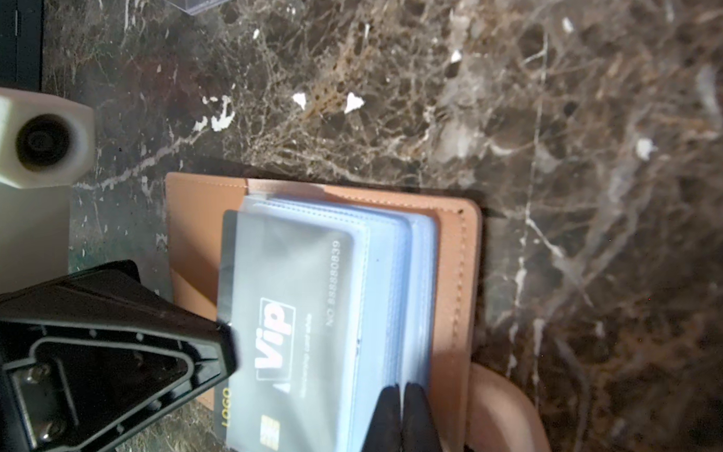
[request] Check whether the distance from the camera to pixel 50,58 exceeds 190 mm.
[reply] yes
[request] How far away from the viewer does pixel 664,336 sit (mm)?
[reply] 66 mm
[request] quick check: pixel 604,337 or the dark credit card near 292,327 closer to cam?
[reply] pixel 604,337
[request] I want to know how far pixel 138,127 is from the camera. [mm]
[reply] 243 mm
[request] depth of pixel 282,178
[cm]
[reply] 15 cm
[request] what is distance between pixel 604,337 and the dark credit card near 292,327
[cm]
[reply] 9 cm
